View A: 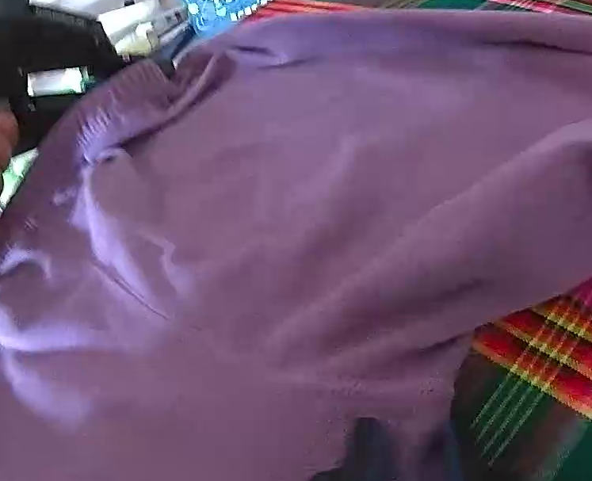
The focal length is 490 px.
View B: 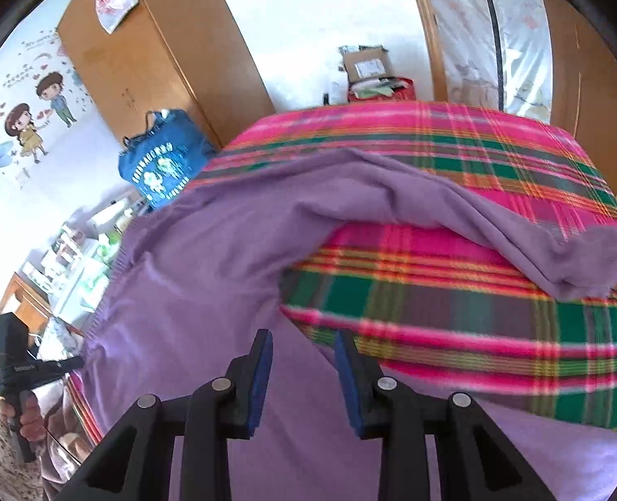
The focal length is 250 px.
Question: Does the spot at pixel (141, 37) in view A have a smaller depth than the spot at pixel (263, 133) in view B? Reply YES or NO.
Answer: NO

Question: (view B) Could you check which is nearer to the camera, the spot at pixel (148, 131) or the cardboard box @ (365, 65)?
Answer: the spot at pixel (148, 131)

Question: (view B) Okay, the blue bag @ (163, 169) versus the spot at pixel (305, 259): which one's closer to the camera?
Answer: the spot at pixel (305, 259)

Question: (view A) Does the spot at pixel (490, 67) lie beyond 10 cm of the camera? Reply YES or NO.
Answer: YES

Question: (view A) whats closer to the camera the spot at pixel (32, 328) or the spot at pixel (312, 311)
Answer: the spot at pixel (312, 311)

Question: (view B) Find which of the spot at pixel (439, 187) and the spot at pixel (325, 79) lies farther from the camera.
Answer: the spot at pixel (325, 79)

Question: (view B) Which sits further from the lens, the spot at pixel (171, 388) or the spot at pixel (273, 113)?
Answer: the spot at pixel (273, 113)

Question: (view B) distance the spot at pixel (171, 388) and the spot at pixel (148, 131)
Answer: ~77.6 cm

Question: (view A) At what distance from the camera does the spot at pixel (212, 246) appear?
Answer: ~18.9 cm

